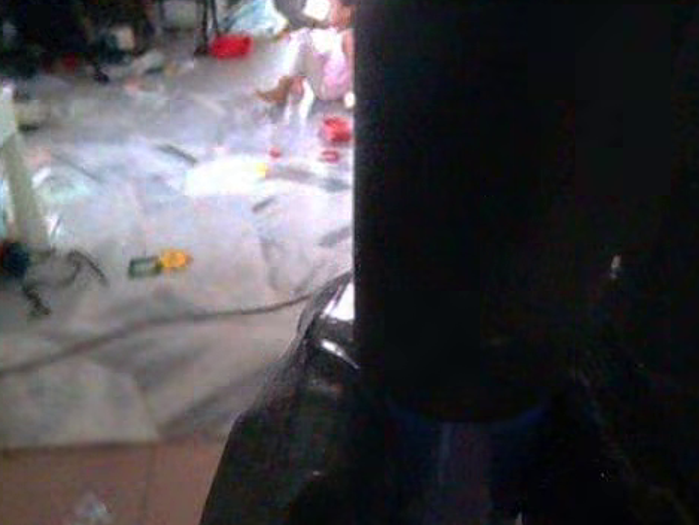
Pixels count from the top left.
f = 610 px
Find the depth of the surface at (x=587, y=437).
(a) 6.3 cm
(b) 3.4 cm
(a)
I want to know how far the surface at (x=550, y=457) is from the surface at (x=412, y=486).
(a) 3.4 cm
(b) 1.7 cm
(b)
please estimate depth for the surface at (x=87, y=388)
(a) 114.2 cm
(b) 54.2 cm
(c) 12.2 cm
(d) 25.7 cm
(a)
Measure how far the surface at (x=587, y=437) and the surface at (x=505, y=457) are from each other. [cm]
1.0 cm
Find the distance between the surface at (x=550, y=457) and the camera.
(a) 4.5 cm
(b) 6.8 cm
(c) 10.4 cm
(b)
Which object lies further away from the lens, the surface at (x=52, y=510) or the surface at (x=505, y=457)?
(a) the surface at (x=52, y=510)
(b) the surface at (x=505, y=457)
(a)
